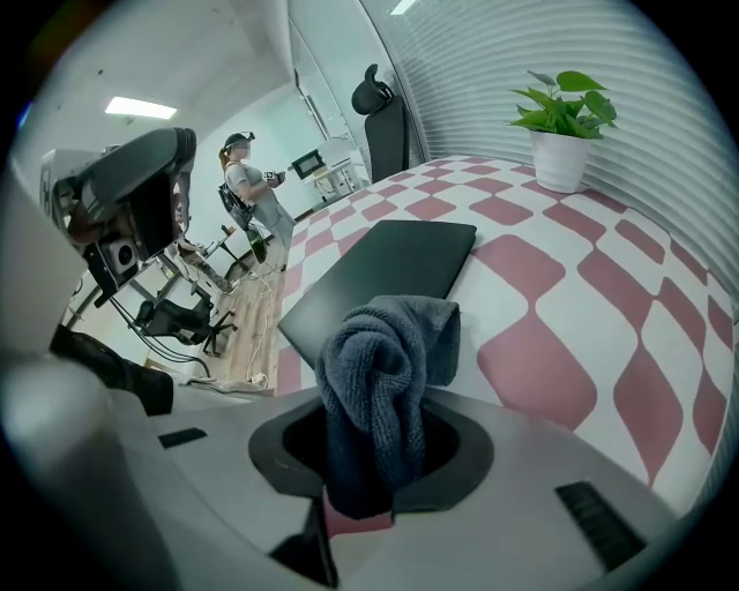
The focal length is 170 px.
Quick one: depth of pixel [226, 336]? Reply in plain English.
=> I'd estimate 1740 millimetres.
Tell me which of pixel [252, 287] and pixel [350, 221] sits nearer to the lens. Reply in plain English.
=> It's pixel [350, 221].
What's the z-distance of pixel [404, 187] from the camera? Reply in plain English.
=> Maybe 376 millimetres.
Work out which of pixel [341, 439] and pixel [506, 212] is closer to the camera. Reply in plain English.
=> Going with pixel [341, 439].
Say the depth of pixel [448, 297]. Reply in plain English.
=> Pixel [448, 297] sits about 145 millimetres away.
How far apart, point to point, are pixel [448, 297] and pixel [341, 439]? Reply in plain English.
=> Estimated: 131 millimetres.
Kindly provide the distance between pixel [404, 187] and pixel [252, 287]. Reply in plain English.
=> Best guess: 2630 millimetres.
